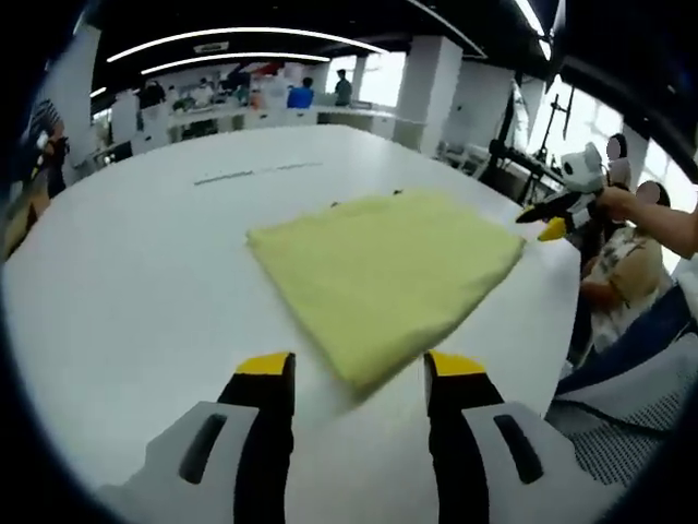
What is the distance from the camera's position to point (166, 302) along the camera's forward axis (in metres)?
0.162

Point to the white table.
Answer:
(131, 284)

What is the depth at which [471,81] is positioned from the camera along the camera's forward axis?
313.1 cm

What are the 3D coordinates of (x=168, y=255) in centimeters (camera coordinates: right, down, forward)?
(-22.4, -0.3, 20.4)

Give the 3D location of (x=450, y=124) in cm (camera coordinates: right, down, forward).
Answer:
(186.0, -268.1, 384.3)

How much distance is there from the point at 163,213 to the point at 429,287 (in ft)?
1.315

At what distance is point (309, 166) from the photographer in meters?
0.471

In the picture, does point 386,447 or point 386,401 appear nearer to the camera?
point 386,447

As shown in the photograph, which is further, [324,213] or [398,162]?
[398,162]

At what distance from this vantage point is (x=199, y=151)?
534 millimetres

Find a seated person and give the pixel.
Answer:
(616, 262)

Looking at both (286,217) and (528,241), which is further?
(528,241)

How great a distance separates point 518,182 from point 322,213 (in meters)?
2.163

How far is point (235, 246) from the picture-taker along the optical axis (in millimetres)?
236

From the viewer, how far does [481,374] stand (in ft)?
0.260

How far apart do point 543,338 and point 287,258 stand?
0.301 meters

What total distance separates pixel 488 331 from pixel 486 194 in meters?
0.478

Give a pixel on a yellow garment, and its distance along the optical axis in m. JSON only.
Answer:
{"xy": [387, 272], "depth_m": 0.239}

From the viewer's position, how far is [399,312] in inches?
7.88

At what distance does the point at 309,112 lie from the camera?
6.792 feet
